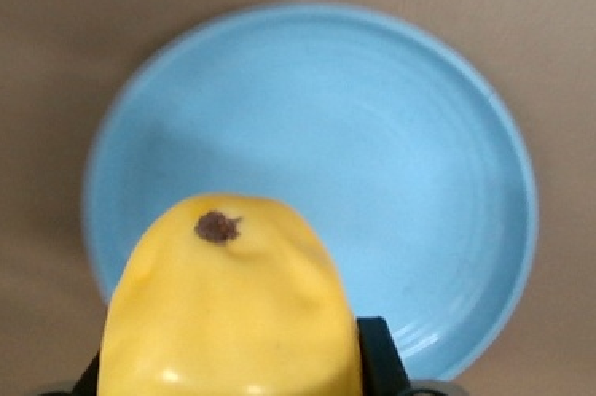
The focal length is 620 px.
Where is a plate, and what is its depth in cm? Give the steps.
Pixel: (333, 110)
Edge pixels: (106, 119), (536, 231)
Span in the image = √((536 - 106)² + (231 - 119)²) = 444 px
Physical span ≈ 18.7 cm
Depth = focal length × physical span / span in the image = 620 × 18.7 / 444 = 26.1 cm
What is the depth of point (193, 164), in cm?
28.0
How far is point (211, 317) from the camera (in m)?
0.123
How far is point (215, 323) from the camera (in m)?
0.122
